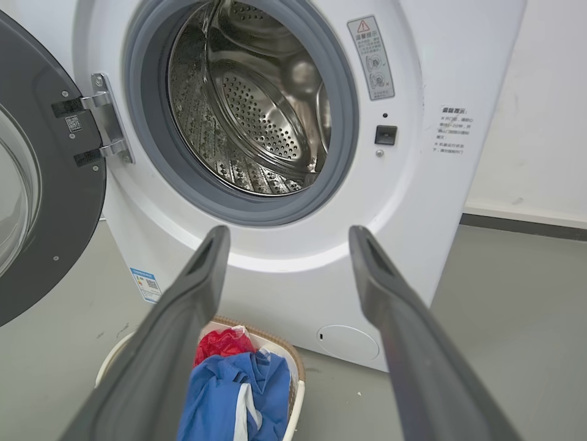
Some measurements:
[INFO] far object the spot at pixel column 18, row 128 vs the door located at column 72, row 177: The door located at column 72, row 177.
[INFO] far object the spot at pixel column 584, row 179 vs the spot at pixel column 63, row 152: The spot at pixel column 584, row 179.
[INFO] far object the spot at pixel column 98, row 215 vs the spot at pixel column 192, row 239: The spot at pixel column 192, row 239.
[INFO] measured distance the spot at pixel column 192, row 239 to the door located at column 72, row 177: 21.3 cm.
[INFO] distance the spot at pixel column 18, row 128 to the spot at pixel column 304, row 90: 56.0 cm.
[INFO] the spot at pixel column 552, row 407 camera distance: 54.3 cm.
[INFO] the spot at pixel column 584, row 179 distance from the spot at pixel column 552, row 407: 61.9 cm.
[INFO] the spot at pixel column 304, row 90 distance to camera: 72.4 cm.
